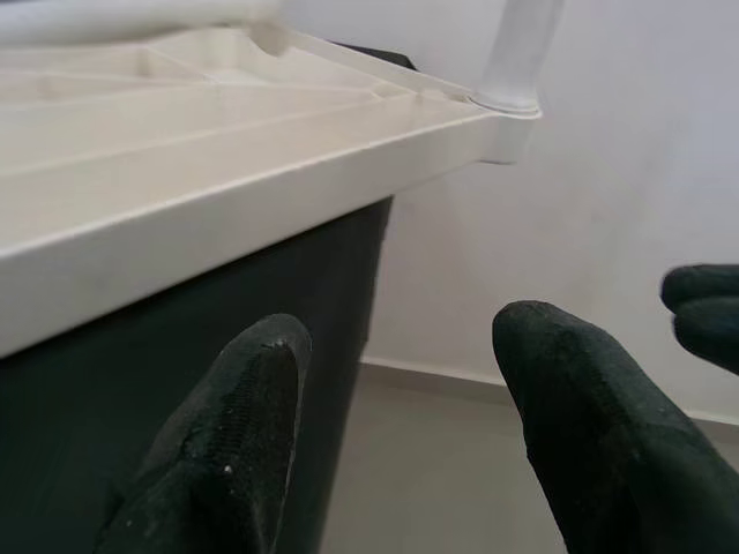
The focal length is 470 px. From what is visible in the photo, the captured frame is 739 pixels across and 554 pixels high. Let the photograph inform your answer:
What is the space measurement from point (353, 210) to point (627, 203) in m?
0.69

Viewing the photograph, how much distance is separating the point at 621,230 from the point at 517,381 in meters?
0.82

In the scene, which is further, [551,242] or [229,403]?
[551,242]

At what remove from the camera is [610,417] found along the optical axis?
0.06 meters

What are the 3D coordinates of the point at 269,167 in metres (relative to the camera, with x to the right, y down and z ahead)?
(-0.042, -0.044, 0.192)

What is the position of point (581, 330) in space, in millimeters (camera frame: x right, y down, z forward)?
(35, 9, 79)

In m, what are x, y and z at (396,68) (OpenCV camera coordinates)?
(0.017, -0.151, 0.342)

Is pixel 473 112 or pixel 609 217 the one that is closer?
pixel 473 112

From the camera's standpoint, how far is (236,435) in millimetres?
63

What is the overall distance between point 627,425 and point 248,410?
5.2 cm

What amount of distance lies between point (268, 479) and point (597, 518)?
0.154 feet

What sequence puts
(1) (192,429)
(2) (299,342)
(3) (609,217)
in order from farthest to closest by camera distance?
(3) (609,217)
(2) (299,342)
(1) (192,429)

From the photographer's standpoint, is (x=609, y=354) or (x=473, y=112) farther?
(x=473, y=112)

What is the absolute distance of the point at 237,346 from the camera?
0.08 meters

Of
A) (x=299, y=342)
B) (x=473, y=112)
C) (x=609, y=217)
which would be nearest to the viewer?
(x=299, y=342)

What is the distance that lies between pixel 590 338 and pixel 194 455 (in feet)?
0.20

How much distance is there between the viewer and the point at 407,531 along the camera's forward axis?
2.685 feet

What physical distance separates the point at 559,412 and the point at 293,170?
155mm

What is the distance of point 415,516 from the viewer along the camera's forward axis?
2.758 ft

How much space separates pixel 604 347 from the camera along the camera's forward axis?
7.3cm

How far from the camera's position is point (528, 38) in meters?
0.29

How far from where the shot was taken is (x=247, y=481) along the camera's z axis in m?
0.06

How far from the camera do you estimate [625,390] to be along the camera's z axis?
0.212 ft
